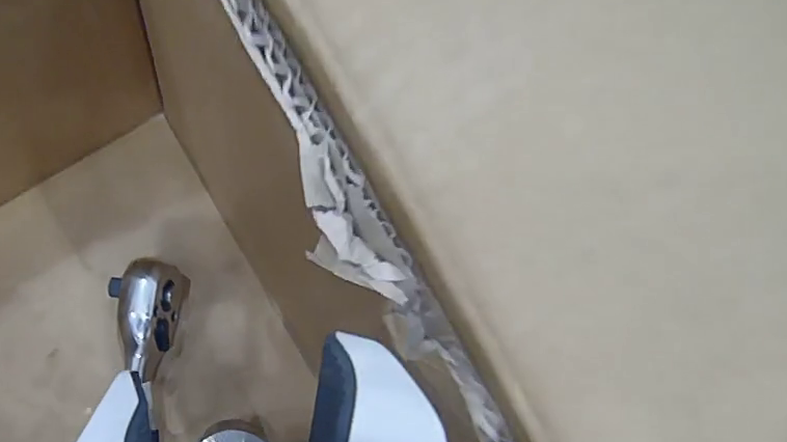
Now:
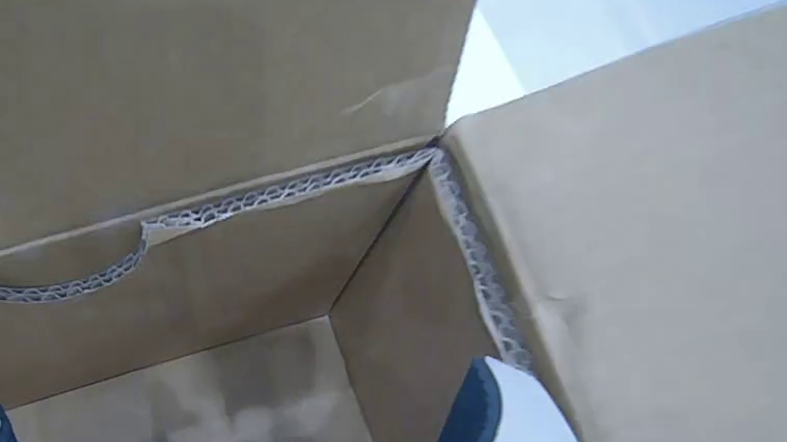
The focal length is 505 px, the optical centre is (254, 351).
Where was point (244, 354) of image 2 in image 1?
[80, 182]
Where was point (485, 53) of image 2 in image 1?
out of view
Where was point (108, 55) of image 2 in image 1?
out of view
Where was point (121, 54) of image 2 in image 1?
out of view
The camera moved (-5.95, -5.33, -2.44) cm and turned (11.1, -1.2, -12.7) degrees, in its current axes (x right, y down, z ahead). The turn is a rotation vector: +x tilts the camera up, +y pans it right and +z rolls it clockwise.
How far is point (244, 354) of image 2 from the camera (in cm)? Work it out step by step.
Match in image 1: (80, 182)
Lens distortion: small
Without the rotation = (80, 182) rotated by (-11.1, 1.2, 12.7) degrees = (129, 255)
Parallax in x = 129 - 244 = -115 px
Pixels from centre = 129 - 254 = -125 px
Depth = (focal length * move right - pixels from centre * move ahead) / parallax = (505 * (-5.95) - (-125) * (-2.44)) / (-115) = (-3004.75 - 305) / (-115) = -3309.75 / (-115) = 28.8 cm
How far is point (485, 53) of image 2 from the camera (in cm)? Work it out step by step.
Match in image 1: out of view, so can't triangulate
Estimated depth ~ 33.6 cm
